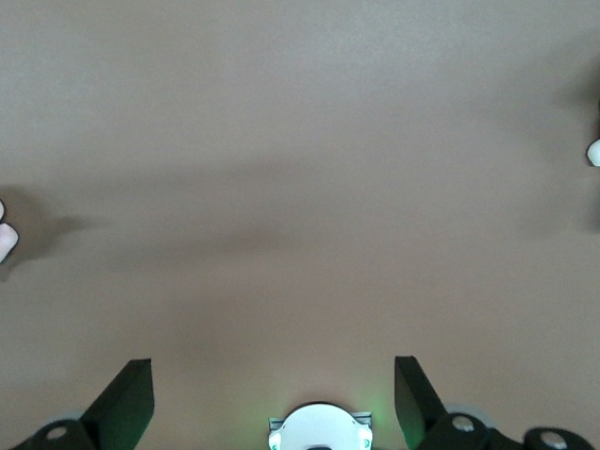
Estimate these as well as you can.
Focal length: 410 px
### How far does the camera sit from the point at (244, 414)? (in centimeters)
Approx. 75.5 cm.

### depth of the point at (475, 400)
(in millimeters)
Approx. 734 mm.

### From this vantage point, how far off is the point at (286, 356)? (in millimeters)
Approx. 715 mm.

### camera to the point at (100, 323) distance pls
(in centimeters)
Approx. 70.1 cm.

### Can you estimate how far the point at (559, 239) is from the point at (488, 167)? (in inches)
Approx. 6.6 in.

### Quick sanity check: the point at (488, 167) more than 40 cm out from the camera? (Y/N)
Y.

